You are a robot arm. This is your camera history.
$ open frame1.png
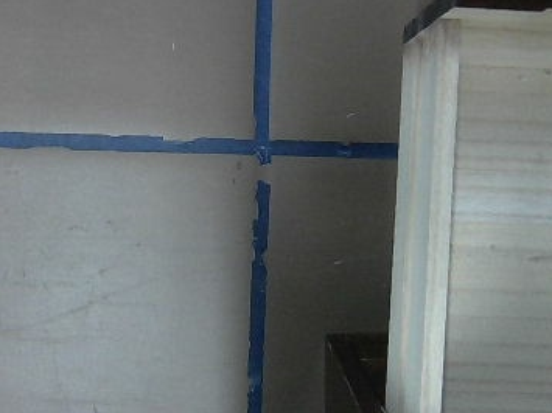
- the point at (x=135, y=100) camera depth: 45.0 cm
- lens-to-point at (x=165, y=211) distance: 46.1 cm
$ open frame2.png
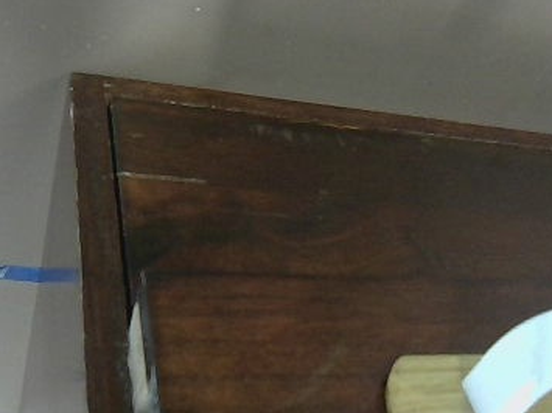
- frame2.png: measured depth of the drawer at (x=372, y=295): 20.6 cm
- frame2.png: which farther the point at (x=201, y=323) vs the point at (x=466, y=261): the point at (x=466, y=261)
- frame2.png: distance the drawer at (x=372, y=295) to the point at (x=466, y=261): 4.3 cm
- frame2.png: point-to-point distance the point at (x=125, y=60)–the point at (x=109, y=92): 1.4 cm
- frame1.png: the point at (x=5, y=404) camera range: 46.9 cm
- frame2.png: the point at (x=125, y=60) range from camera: 26.4 cm
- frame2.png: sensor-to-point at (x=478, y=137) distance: 31.6 cm
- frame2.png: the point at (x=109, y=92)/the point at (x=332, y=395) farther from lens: the point at (x=109, y=92)
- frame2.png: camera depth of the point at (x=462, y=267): 22.9 cm
